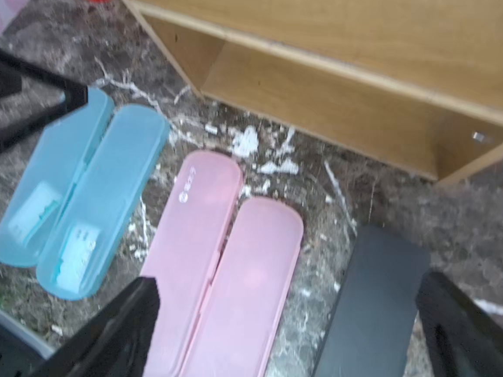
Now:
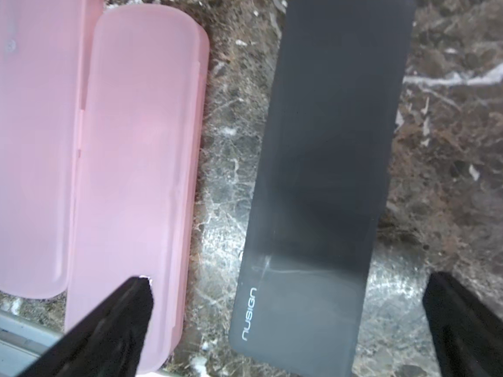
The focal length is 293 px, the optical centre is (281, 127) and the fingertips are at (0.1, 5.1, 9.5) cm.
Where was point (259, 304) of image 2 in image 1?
out of view
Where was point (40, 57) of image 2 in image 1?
[201, 210]
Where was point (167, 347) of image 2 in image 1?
out of view
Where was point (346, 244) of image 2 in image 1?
out of view
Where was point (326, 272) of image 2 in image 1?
out of view
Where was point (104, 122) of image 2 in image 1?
[233, 266]
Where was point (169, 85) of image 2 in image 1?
[280, 256]
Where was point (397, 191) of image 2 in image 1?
[408, 368]
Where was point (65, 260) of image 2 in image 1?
[179, 357]
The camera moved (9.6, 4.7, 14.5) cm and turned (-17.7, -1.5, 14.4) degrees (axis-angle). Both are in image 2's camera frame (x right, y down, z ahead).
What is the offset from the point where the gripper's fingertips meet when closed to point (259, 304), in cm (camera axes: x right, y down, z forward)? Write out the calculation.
In image 1: out of view, so can't triangulate
Depth by eye ~ 16.0 cm
Right of the camera ~ -1.2 cm
Down from the camera ~ 9.0 cm
Offset = (right, down, depth) - fingertips = (-1.2, 9.0, 16.0) - (0.1, 5.1, 9.5) = (-1.3, 3.9, 6.5) cm
Is that point where the fingertips would close? no
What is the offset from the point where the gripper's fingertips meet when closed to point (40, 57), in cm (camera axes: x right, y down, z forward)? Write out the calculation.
In image 1: (201, 210)
Lens distortion: small
With the camera's turn undone = (201, 210) rotated by (17.7, 1.5, -14.4) degrees = (224, 133)
Shift in x = 224 - 40 = 184 px
Pixels from centre = 224 - 281 = -57 px
Depth = (focal length * move right - pixels from centre * move ahead) / shift = (293 * 9.6 - (-57) * 14.5) / 184 = (2812.8 - (-826.5)) / 184 = 3639.3 / 184 = 19.8 cm
Right of the camera ~ -16.3 cm
Down from the camera ~ -4.4 cm
Offset = (right, down, depth) - fingertips = (-16.3, -4.4, 19.8) - (0.1, 5.1, 9.5) = (-16.4, -9.5, 10.3) cm
Is that point where the fingertips would close? no
